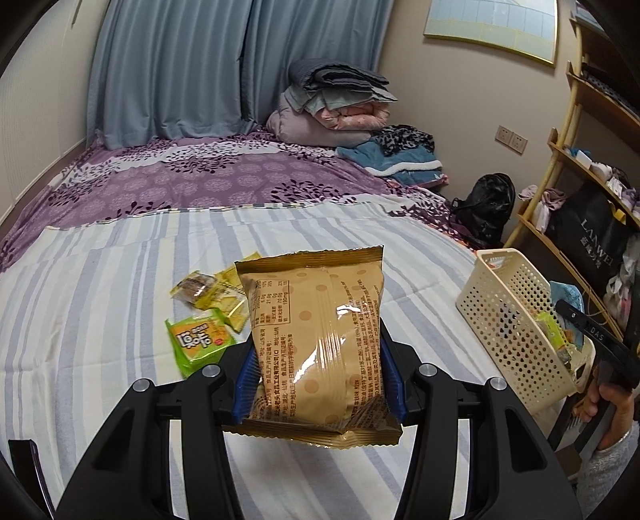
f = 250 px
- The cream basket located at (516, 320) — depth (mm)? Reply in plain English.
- About 254 millimeters.
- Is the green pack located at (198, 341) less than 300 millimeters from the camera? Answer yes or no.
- Yes
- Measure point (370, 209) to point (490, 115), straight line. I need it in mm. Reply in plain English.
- Straight line: 894 millimeters.
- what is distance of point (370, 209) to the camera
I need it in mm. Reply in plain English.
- 813 millimeters from the camera.
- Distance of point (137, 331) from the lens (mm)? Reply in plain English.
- 236 millimeters or so.
